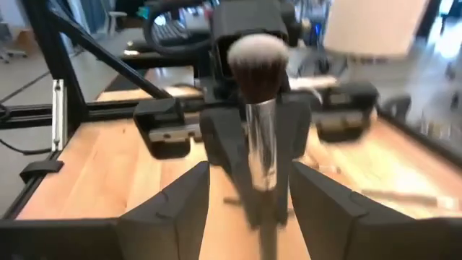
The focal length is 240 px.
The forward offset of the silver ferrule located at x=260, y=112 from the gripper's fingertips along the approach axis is 0.7 cm.
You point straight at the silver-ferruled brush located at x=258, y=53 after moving 0.1 cm to the right and 5.2 cm up.
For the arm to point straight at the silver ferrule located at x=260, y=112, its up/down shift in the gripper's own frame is 2.6 cm up.
